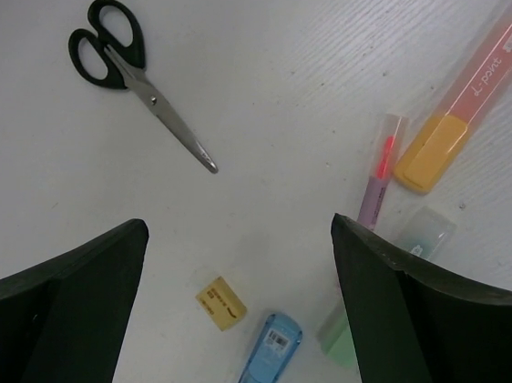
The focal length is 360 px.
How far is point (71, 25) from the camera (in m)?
0.29
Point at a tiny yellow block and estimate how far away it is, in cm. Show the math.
Position in the image: (220, 302)
Edges: (207, 286), (236, 323)
Size in the image = sqrt((236 - 207)^2 + (323 - 286)^2) = 47 px
Physical size: about 3.3 cm
Depth = focal length * physical size / size in the image = 360 * 3.3 / 47 = 25.3 cm
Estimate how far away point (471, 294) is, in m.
0.07
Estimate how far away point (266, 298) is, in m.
0.26
